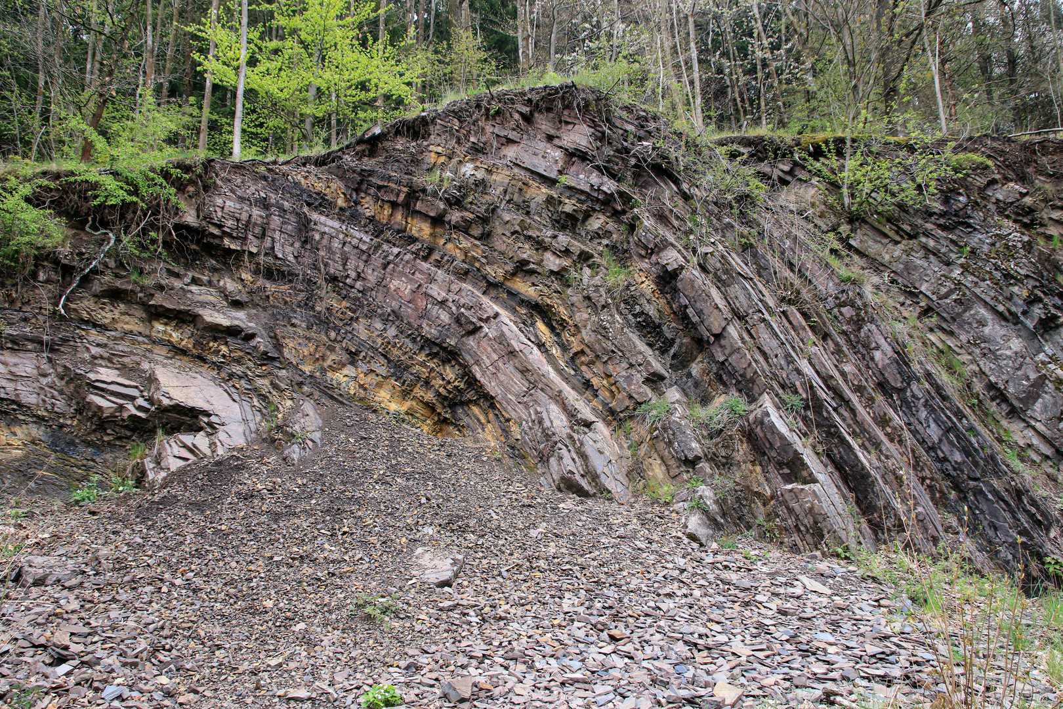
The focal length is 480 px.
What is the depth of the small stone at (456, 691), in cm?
339.3
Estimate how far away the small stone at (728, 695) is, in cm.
317.6
